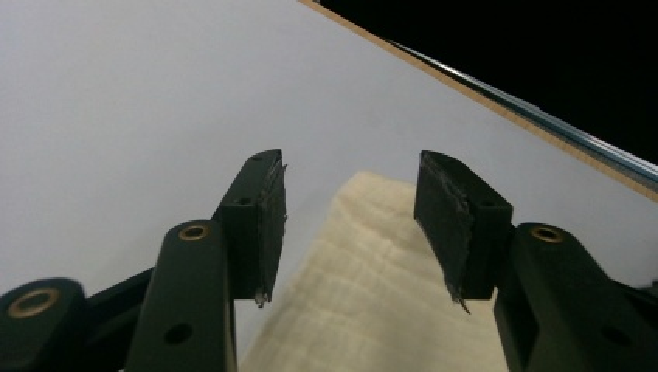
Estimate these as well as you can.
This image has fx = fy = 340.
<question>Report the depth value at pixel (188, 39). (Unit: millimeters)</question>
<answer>I'd say 231 mm.</answer>
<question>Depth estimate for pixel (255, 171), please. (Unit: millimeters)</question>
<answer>Maybe 95 mm.</answer>
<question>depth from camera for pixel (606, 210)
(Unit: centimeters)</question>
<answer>That's 19.5 cm.</answer>
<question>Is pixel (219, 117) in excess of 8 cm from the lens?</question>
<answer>Yes</answer>
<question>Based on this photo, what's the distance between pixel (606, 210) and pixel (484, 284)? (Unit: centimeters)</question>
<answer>I'd say 16.8 cm.</answer>
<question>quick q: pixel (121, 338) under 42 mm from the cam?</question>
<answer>No</answer>
